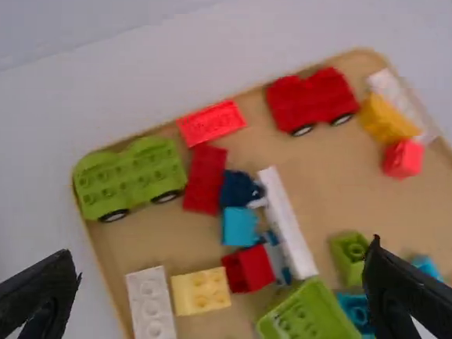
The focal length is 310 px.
<question>Say whether the red brick at x=249, y=267 is left of the gripper. True or false?</question>
<answer>false</answer>
<question>Relative to the gripper's current aim, how far over and up or down is the pale block at x=202, y=290?</question>
<answer>left: 1.4 cm, then down: 14.5 cm</answer>
<question>Which is nearer the gripper: the red cube at x=403, y=160, or the white block at x=150, y=308?</question>
<answer>the white block</answer>
